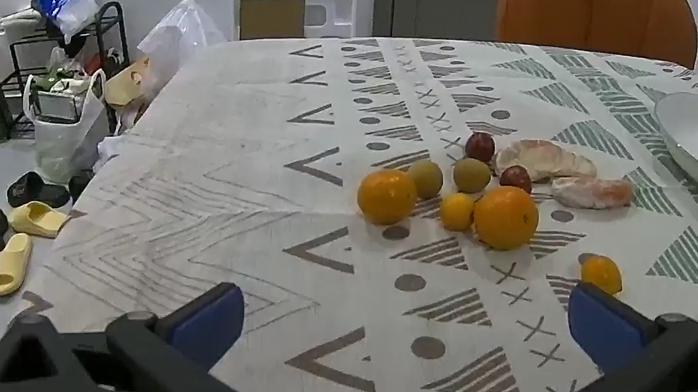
If the red fruit at pixel x=514, y=172 gets towed away from the middle of the image, which side goes last, left or right?
Left.
The red fruit at pixel x=514, y=172 should sit in the middle of the final image. Adding canvas is not allowed, only trimming: which side, right or left?
Left.
